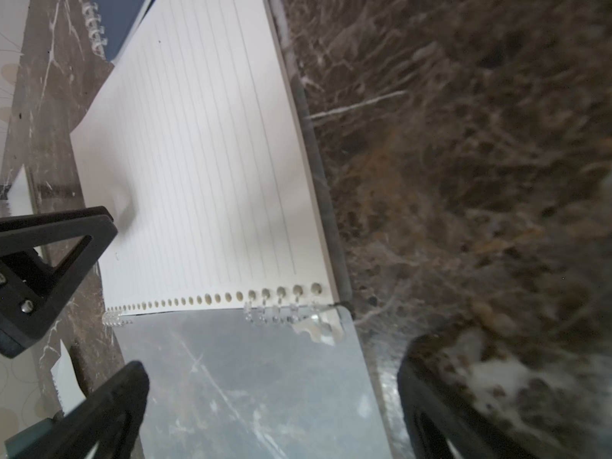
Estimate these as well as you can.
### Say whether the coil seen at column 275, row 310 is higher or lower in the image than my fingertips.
higher

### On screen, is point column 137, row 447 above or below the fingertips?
below

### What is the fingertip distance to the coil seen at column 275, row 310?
around 1.5 inches

